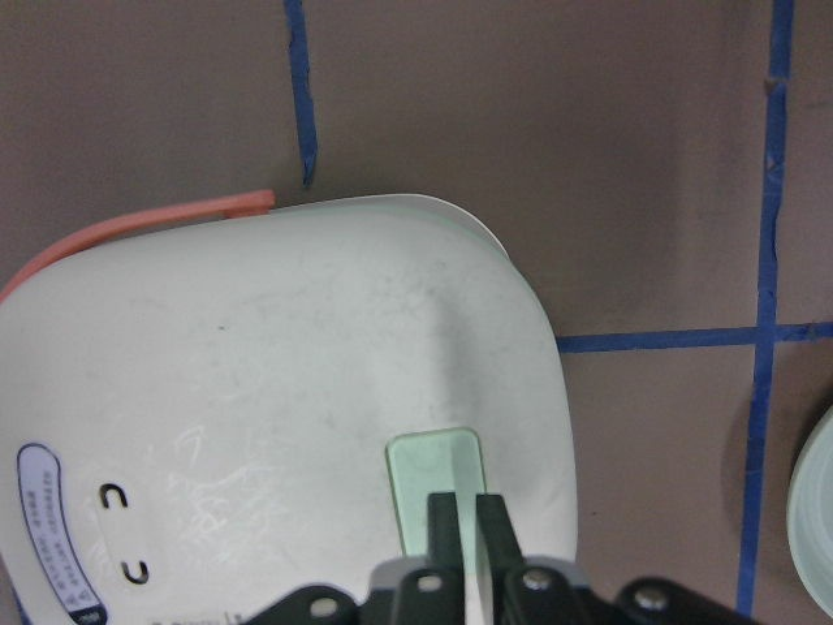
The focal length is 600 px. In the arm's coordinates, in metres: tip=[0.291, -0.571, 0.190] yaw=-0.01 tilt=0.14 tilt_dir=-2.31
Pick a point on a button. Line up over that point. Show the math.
Button: at (436, 469)
Spot straight below the gripper: (470, 349)
Gap right in the picture ~ -0.007 m
Gap up in the picture ~ 0.016 m (measured parallel to the ground, though from here the point appears below the landing spot)
Picture right, in the arm's axes = (cos(yaw), sin(yaw)) = (cos(-0.01), sin(-0.01)) = (1.000, -0.010)
Picture up, in the arm's axes = (-sin(yaw), cos(yaw)) = (0.010, 1.000)
Move = gap right * picture right + gap up * picture up = -0.007 * (1.000, -0.010) + 0.016 * (0.010, 1.000) = (-0.007, 0.016) m
Target = tip + move = (0.291, -0.571) + (-0.007, 0.016) = (0.284, -0.555) m
Length of the move = sqrt((-0.007)**2 + 0.016**2) = 0.017 m
Lined up before moving (within 0.02 m)? 0.017 < 0.02, so yes
